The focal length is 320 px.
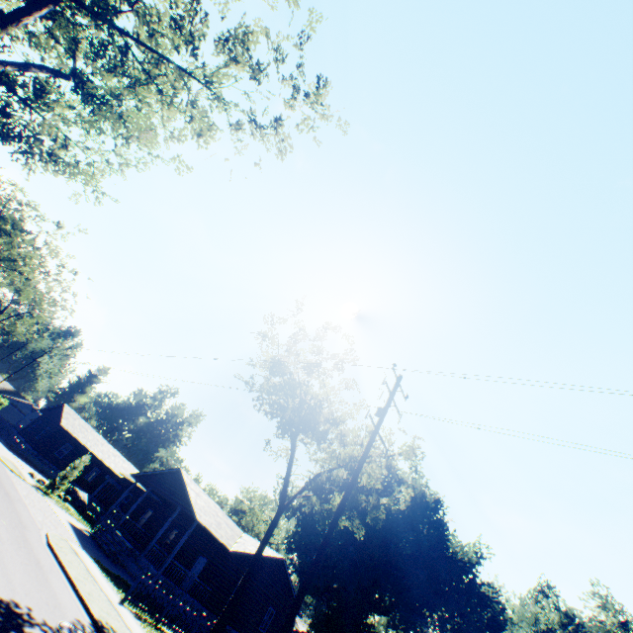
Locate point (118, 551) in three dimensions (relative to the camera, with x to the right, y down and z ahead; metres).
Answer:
(-13.73, 16.26, 21.91)

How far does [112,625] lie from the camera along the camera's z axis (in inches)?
411

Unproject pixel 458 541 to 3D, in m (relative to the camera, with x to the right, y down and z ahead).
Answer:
(20.03, 31.75, 44.66)

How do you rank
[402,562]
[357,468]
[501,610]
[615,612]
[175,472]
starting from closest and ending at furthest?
1. [357,468]
2. [175,472]
3. [402,562]
4. [615,612]
5. [501,610]

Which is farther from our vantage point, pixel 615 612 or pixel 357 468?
pixel 615 612

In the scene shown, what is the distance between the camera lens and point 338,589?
39.3 m

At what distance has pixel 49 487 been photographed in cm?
2586

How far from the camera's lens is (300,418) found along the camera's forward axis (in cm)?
2369

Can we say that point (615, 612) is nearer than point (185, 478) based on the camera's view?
No

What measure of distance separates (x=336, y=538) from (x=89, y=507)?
105ft

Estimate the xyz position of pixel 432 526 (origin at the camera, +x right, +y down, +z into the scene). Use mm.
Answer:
(15835, 28638, 43125)

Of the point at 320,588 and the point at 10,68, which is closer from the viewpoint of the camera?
the point at 10,68

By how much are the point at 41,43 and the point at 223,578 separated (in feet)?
121

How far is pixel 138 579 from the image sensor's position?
14602mm

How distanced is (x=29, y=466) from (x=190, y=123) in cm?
3954

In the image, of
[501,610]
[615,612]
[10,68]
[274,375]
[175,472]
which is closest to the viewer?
[10,68]

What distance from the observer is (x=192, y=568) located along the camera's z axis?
981 inches

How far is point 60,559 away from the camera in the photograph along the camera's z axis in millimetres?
12719

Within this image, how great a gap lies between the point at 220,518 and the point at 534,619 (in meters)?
47.1

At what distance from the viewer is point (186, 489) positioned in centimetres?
2433

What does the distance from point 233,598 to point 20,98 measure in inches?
993

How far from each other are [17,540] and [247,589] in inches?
794

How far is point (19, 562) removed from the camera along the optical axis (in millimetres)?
9789
